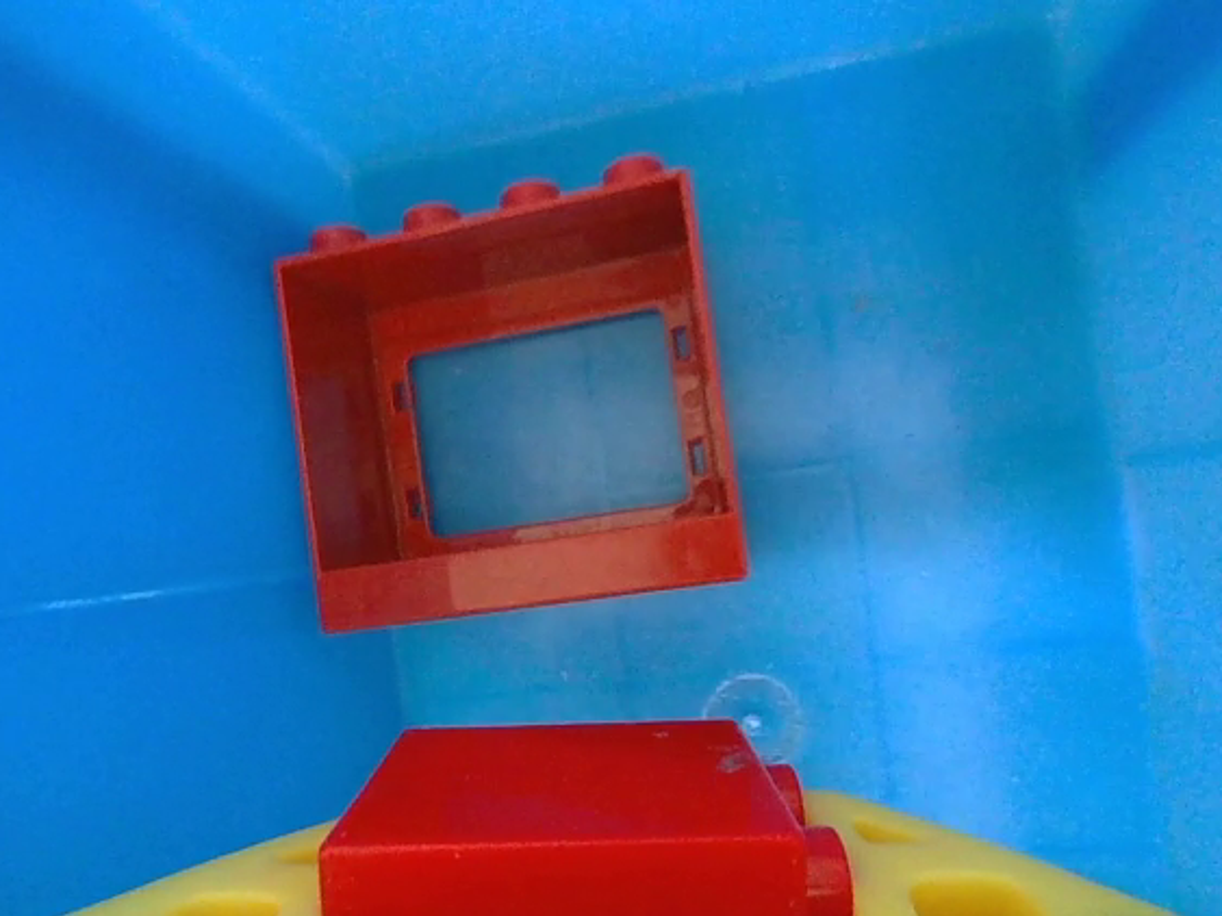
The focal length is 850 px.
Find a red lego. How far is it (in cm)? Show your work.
Pixel: (580, 880)
Edge pixels: (322, 881), (849, 881)
Size in pixels = 849 - 322 = 527 px
Physical size ~ 3.9 cm
Distance = focal length * physical size / size in pixels = 850 * 3.9 / 527 = 6.3 cm
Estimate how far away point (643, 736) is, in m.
0.082
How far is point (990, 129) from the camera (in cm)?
13.7
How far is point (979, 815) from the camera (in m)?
0.141
